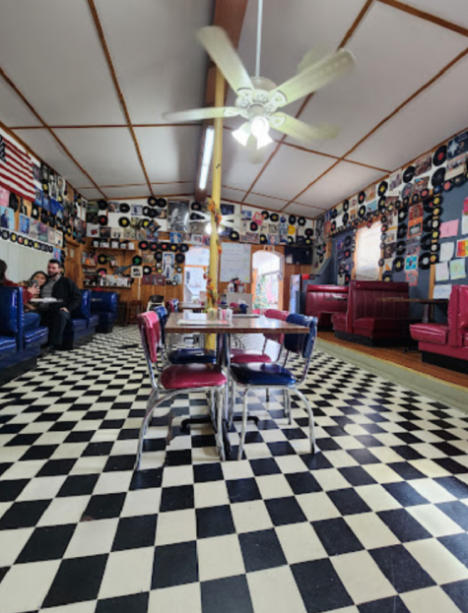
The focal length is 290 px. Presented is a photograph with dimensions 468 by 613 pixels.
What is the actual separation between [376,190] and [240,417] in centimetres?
650

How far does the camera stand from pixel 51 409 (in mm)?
2683

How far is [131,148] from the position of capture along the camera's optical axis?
5998mm

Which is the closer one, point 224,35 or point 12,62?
point 224,35

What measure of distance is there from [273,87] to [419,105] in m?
3.08

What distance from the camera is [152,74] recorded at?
13.1ft

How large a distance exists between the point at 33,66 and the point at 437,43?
4.98 meters

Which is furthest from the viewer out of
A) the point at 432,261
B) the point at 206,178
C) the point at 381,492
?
the point at 206,178

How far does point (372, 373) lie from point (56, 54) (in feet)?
19.7

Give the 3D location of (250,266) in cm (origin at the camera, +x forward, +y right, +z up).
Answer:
(963, 56, 136)

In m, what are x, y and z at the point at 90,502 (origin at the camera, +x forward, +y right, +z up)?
(1.54, -0.75, -1.02)

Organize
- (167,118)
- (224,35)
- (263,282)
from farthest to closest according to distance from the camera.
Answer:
(263,282), (167,118), (224,35)

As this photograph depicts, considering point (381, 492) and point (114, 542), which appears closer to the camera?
point (114, 542)

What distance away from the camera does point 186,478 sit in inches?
69.6

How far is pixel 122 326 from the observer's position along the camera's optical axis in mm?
8872

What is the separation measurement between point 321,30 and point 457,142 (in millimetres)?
3205

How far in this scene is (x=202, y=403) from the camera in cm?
296

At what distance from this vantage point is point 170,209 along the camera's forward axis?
9.26 meters

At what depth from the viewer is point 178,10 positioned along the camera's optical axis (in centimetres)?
311

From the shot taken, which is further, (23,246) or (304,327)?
(23,246)

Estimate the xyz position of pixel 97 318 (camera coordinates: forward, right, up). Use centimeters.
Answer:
(611, -287, -24)

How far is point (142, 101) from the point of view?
14.9 feet

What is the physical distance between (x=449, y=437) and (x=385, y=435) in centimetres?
51
